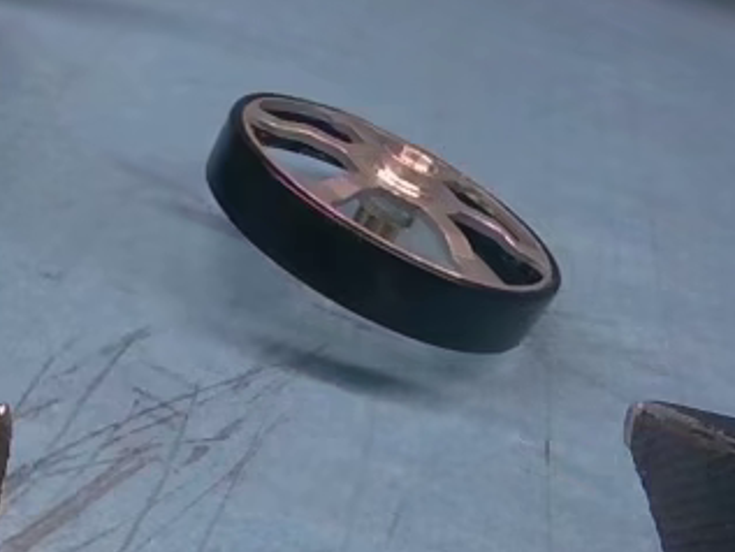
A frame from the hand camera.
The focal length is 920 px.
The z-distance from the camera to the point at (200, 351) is 19.9 centimeters.
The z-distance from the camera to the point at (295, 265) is 18.9 centimeters.
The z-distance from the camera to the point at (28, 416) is 17.0 centimeters.
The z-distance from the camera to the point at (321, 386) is 20.2 centimeters.
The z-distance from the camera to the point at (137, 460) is 17.0 centimeters.
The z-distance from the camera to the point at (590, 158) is 34.1 centimeters.
